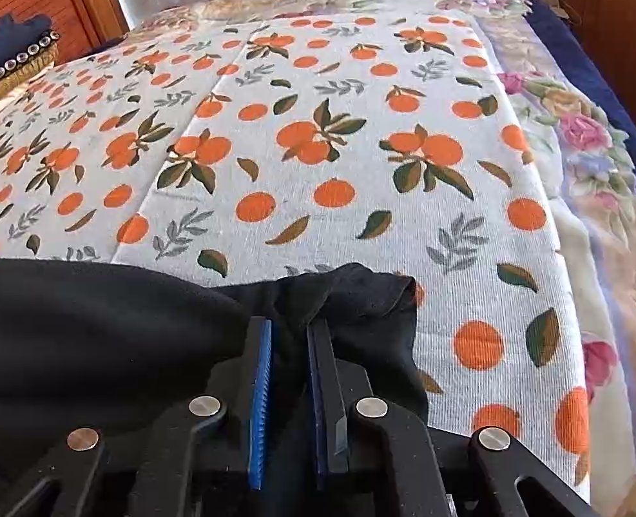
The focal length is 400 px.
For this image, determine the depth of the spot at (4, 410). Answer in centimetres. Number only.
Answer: 13.0
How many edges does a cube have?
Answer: Twelve edges
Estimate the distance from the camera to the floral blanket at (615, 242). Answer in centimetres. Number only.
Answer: 46.1
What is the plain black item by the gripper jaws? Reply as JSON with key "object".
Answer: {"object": "black cloth"}
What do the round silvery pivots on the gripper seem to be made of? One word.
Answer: Metal
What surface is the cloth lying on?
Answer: A bed
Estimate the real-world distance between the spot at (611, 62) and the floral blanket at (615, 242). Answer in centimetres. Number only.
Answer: 127.4
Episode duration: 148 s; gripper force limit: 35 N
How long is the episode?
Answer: The episode lasts 148 s.
